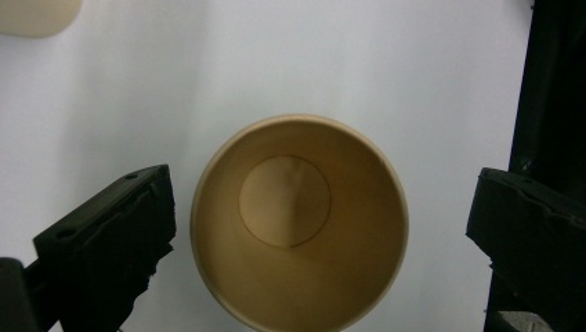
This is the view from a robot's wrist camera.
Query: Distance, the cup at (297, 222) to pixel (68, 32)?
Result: I'd say 16.8 cm.
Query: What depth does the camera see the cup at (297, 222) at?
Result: 17.7 cm, roughly.
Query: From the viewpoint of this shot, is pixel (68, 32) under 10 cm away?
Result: nope
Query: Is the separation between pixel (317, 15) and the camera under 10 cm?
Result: nope
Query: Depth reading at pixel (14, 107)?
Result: Depth: 16.3 cm.
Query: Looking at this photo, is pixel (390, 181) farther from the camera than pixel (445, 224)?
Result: nope
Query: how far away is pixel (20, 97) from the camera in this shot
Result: Approximately 16.4 cm.
